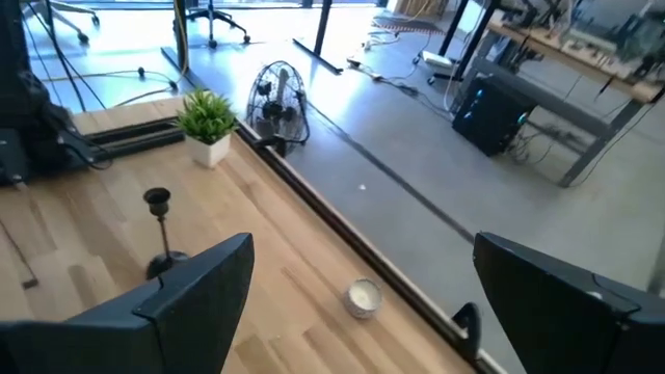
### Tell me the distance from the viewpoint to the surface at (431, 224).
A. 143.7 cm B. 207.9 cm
B. 207.9 cm

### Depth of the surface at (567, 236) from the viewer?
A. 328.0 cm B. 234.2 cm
B. 234.2 cm

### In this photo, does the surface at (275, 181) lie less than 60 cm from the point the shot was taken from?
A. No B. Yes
A. No

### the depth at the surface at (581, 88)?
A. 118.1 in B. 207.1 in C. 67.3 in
A. 118.1 in

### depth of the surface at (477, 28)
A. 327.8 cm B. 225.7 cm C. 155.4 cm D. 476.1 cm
A. 327.8 cm

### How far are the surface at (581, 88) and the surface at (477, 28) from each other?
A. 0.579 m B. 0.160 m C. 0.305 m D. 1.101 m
D. 1.101 m

